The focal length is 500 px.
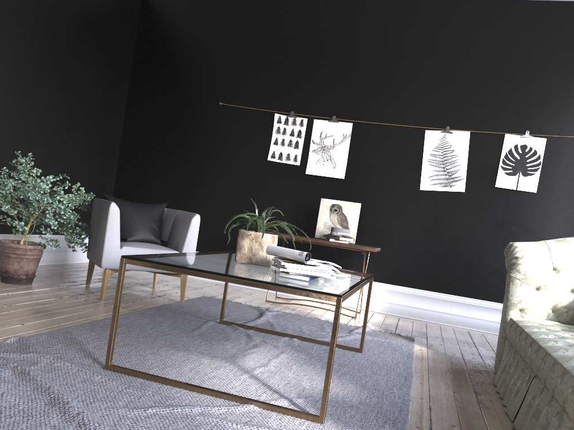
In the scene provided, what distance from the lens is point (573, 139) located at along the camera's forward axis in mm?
5144

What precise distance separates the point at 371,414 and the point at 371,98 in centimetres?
409

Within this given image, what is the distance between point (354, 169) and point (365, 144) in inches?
11.9

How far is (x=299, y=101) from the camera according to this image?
5.92m

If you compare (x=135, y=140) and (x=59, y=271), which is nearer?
(x=59, y=271)

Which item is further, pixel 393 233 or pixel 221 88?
pixel 221 88

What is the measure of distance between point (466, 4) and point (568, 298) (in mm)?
3542

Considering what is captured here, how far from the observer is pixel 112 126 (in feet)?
20.7

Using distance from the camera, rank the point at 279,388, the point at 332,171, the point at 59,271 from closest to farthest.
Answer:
1. the point at 279,388
2. the point at 59,271
3. the point at 332,171

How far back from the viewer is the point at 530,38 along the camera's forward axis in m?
5.30

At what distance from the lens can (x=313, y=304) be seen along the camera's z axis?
5.46 metres

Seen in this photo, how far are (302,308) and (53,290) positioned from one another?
7.52ft

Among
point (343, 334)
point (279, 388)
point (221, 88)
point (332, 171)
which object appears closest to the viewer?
point (279, 388)

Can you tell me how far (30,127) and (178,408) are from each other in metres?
4.03

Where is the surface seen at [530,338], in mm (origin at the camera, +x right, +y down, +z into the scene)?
(1327, 673, 2728)

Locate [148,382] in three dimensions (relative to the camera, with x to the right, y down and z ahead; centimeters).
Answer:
(-65, 78, 234)

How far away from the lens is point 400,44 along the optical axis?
5652 millimetres

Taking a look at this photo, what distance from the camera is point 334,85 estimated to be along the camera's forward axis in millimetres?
5822

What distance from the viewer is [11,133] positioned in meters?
4.84

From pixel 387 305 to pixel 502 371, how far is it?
7.76 ft

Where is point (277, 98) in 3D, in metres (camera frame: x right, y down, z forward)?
(-0.11, -1.38, 5.99)

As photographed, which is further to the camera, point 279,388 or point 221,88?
point 221,88

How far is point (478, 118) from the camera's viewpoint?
212 inches
